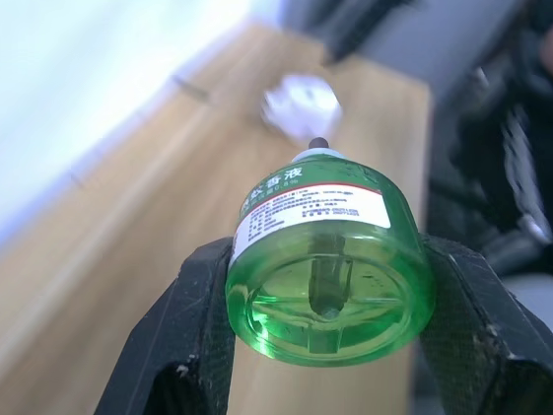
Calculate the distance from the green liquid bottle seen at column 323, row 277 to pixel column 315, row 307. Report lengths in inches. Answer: The distance is about 0.3 in.
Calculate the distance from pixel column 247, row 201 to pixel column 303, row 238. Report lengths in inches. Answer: The distance is about 1.0 in.
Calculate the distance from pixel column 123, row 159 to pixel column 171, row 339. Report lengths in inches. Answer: The distance is about 11.8 in.
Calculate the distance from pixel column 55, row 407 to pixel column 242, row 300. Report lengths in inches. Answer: The distance is about 7.5 in.
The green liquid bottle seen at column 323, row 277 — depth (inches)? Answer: I'd say 2.9 in.
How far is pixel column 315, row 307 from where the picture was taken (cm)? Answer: It's about 8.0 cm away.
